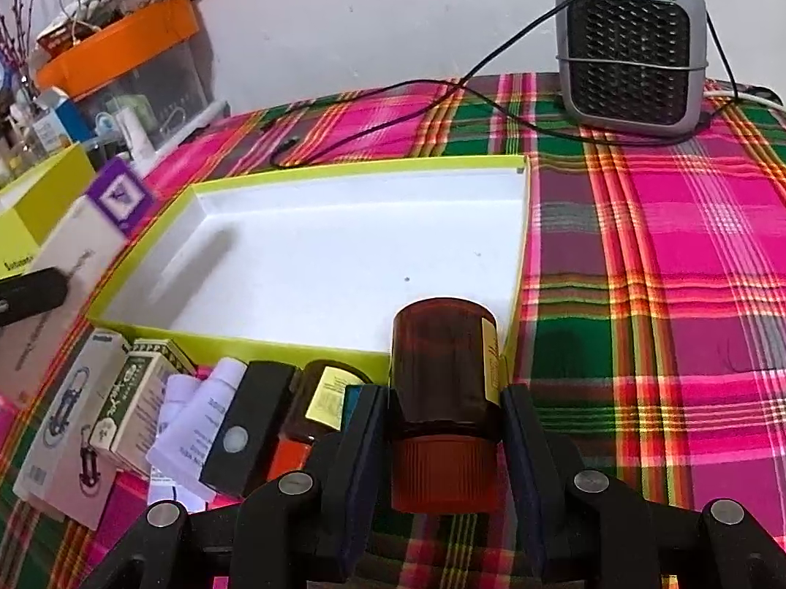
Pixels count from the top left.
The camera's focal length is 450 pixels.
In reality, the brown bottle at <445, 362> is 28 mm wide.
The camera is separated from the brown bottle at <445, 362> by 114 mm.
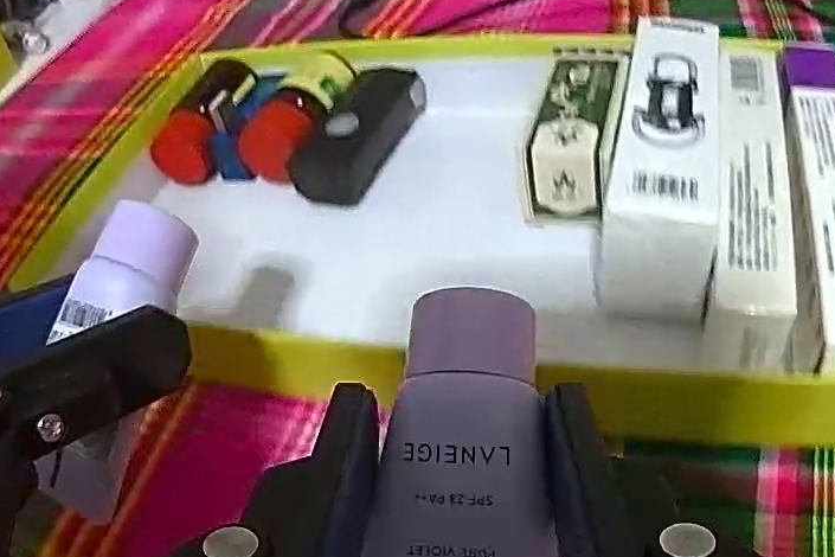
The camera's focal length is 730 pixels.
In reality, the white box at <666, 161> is 29 mm wide.
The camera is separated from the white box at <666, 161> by 194 mm.
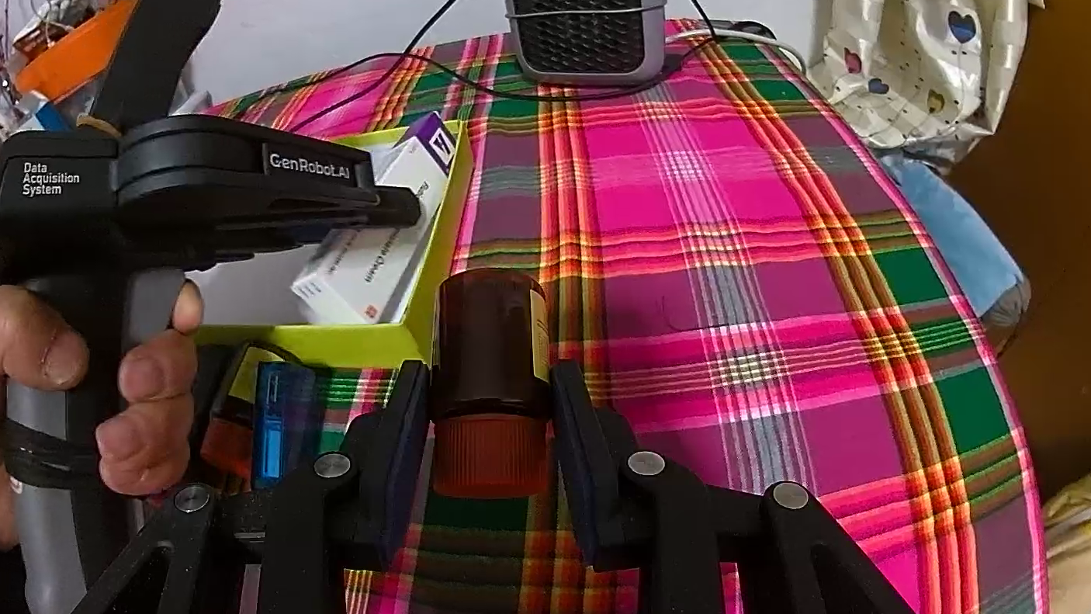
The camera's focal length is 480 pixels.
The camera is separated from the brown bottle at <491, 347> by 112 mm.
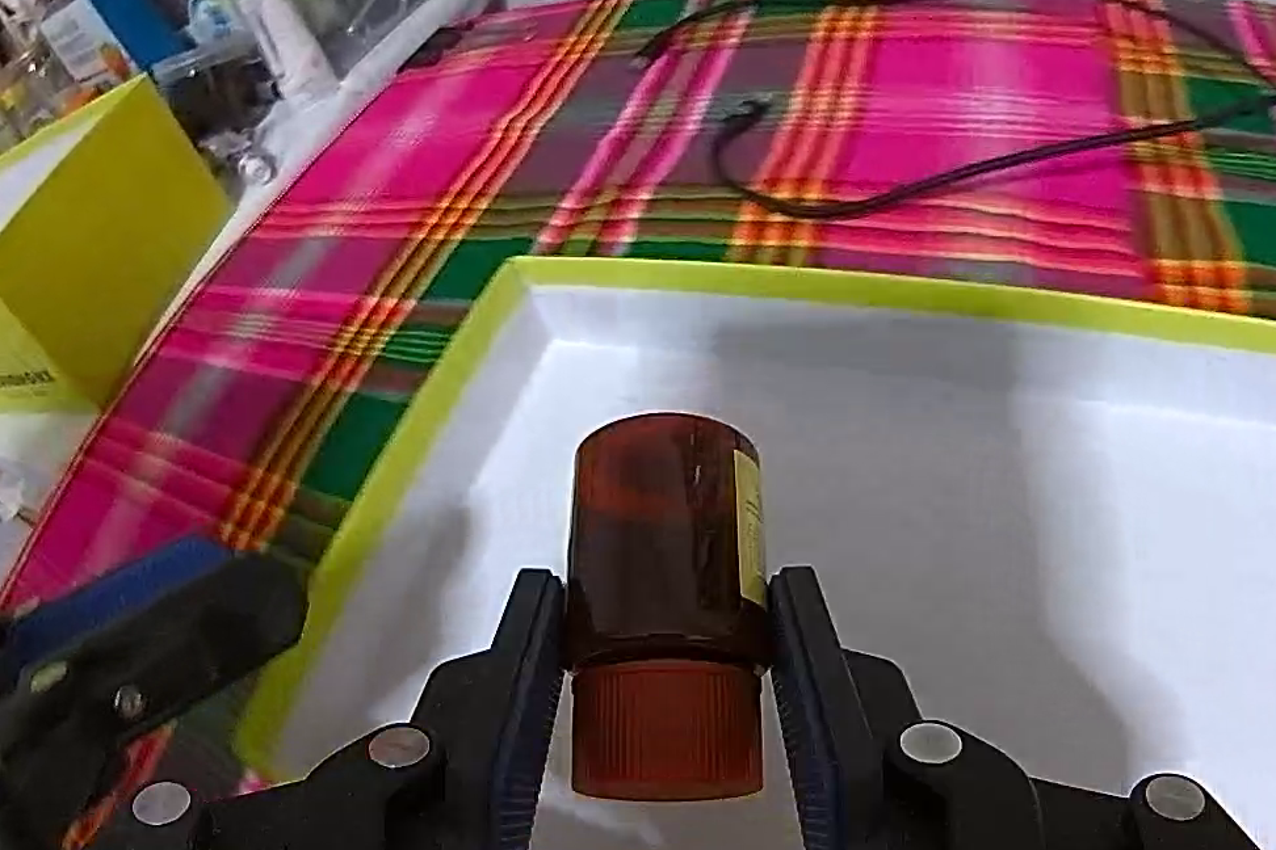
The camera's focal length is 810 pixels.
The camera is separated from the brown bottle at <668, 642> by 105 mm.
